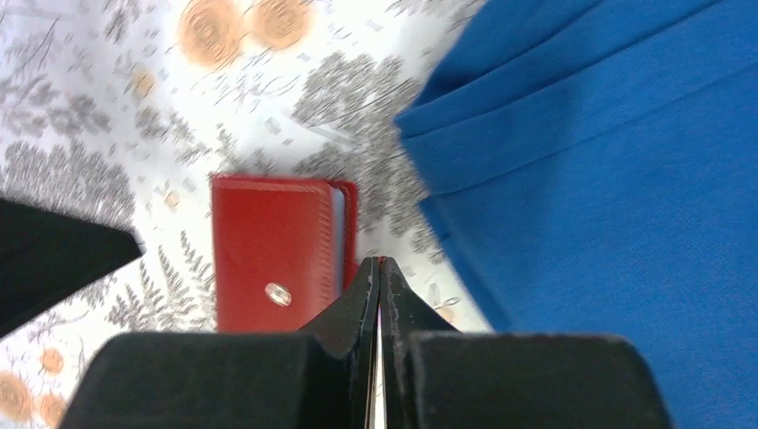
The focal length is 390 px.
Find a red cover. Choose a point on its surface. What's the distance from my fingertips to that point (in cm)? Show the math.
Where the fingertips would meet: pixel (380, 266), depth: about 14.9 cm
Red cover: pixel (272, 212), depth: about 16.6 cm
Forward = object depth - fingertip depth = 16.6 - 14.9 = 1.7 cm
Right of the fingertips: about -4.7 cm
Down from the fingertips: about -2.1 cm
Straight-line distance = sqrt(forward^2 + right^2 + down^2) = sqrt(1.7^2 + (-4.7)^2 + (-2.1)^2) = 5.4 cm
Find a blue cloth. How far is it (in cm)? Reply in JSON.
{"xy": [577, 125], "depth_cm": 13.2}
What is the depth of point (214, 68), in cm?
20.1
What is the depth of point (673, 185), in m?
0.128
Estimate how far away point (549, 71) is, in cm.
13.6
